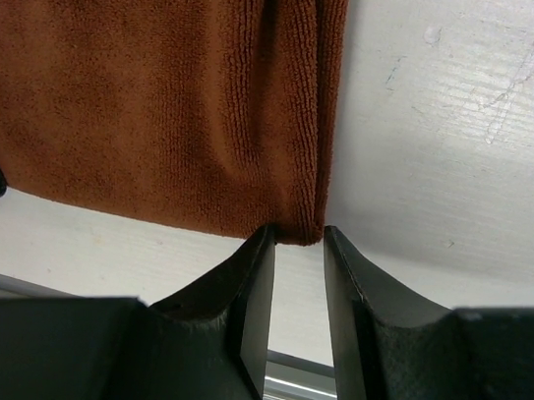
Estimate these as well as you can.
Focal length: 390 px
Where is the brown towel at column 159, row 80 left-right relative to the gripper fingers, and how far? left by 0.048 meters
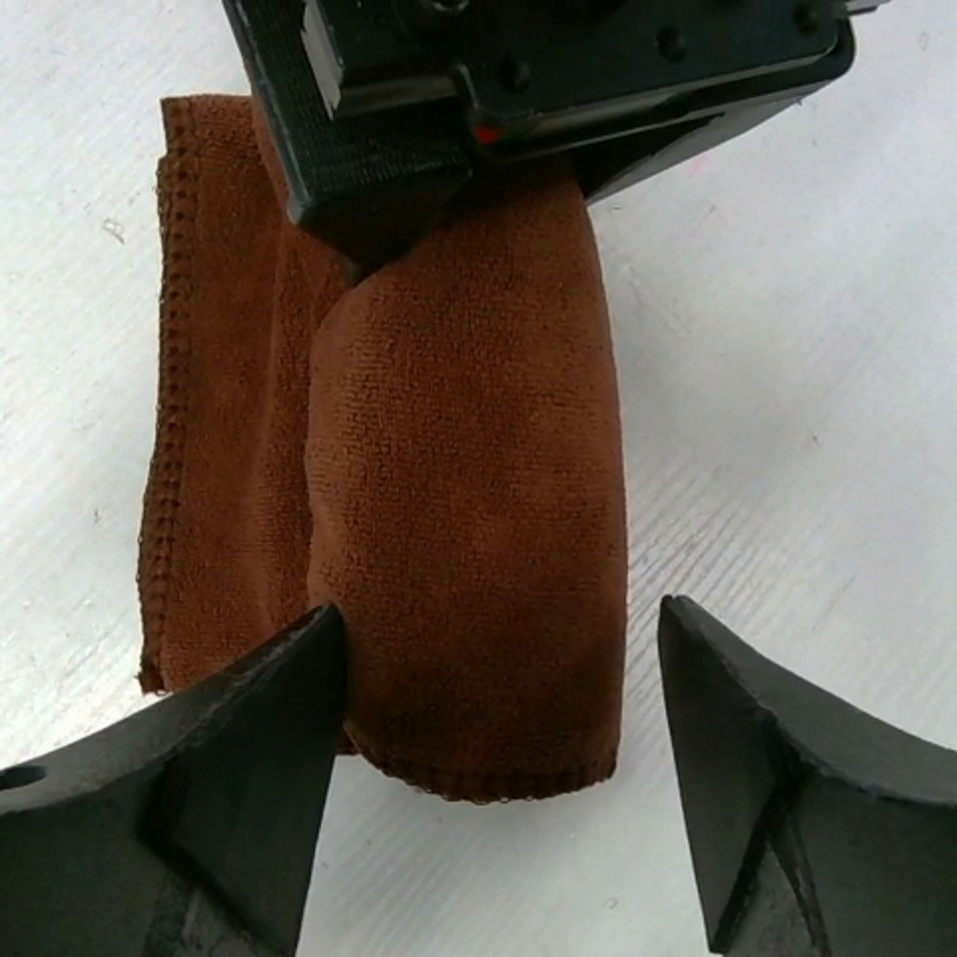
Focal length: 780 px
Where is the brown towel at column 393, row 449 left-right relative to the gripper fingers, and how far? left by 0.019 meters
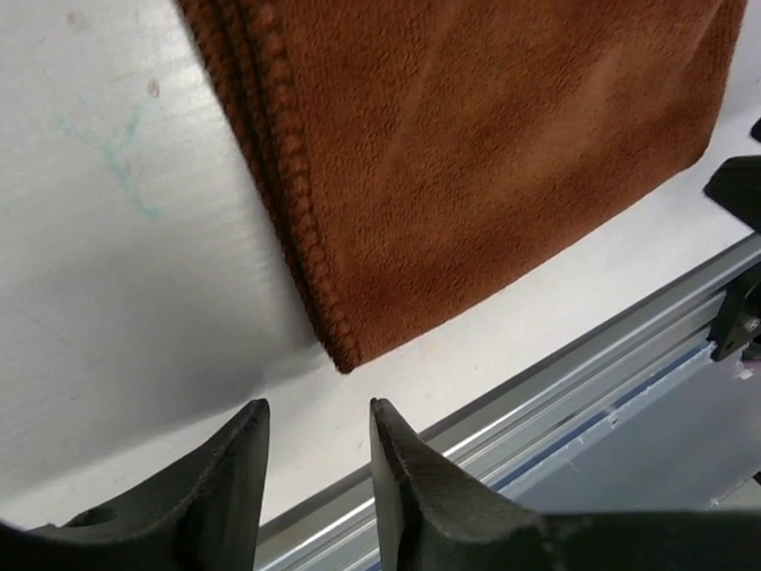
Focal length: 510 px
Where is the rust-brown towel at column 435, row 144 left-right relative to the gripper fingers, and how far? right by 0.029 meters
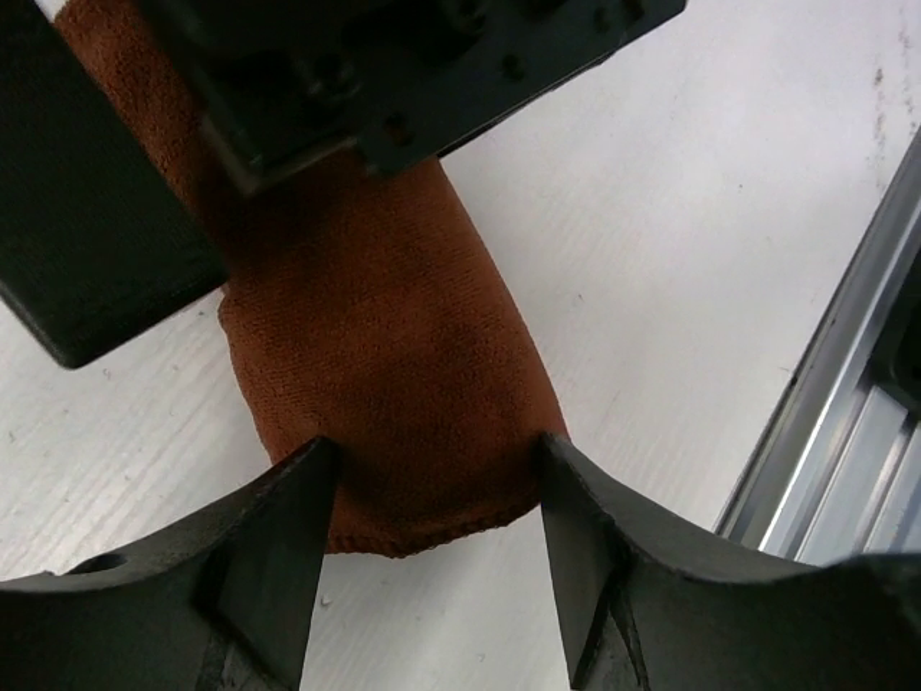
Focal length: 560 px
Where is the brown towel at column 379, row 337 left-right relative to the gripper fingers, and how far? left by 0.013 meters
